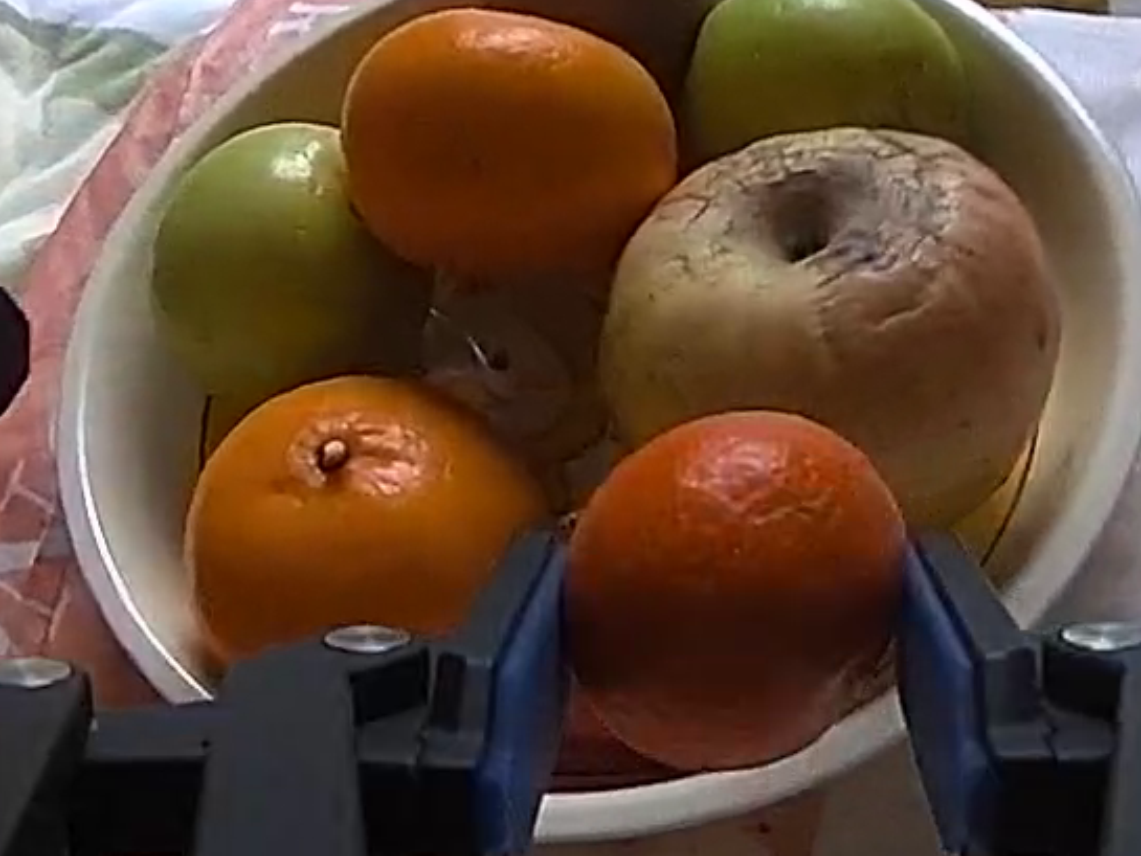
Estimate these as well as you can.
the orange at (x=509, y=147) est. width	5.8 centimeters
